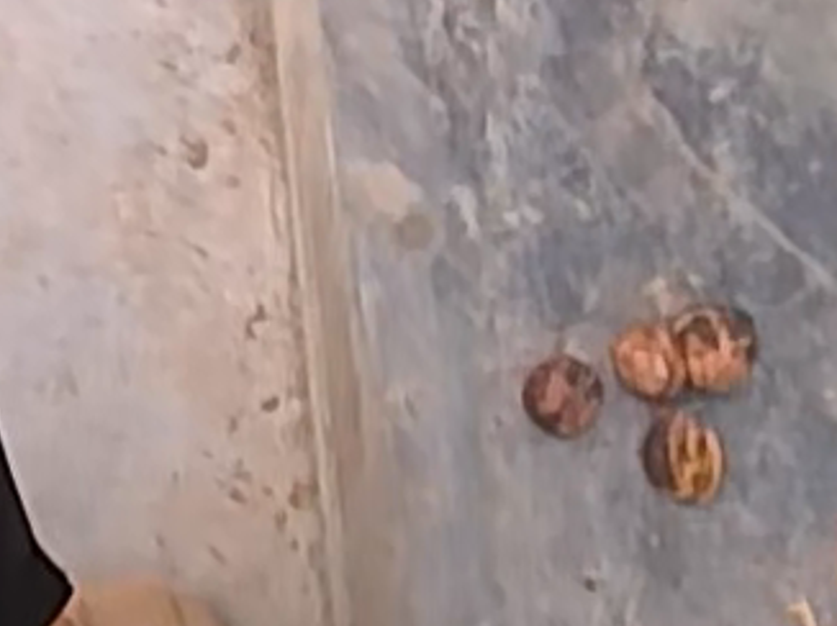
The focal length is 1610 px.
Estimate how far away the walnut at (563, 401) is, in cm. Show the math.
Opposite edges: (562, 352), (562, 439)
Actual span ≈ 3.6 cm
Span in the image = 439 − 352 = 87 px
Distance = focal length × actual span / span in the image = 1610 × 3.6 / 87 = 66.6 cm
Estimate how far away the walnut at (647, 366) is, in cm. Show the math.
Opposite edges: (647, 321), (647, 401)
Actual span ≈ 3.3 cm
Span in the image = 401 − 321 = 80 px
Distance = focal length × actual span / span in the image = 1610 × 3.3 / 80 = 66.4 cm
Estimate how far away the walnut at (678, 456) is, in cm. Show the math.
Opposite edges: (682, 408), (682, 504)
Actual span ≈ 3.9 cm
Span in the image = 504 − 408 = 96 px
Distance = focal length × actual span / span in the image = 1610 × 3.9 / 96 = 65.4 cm
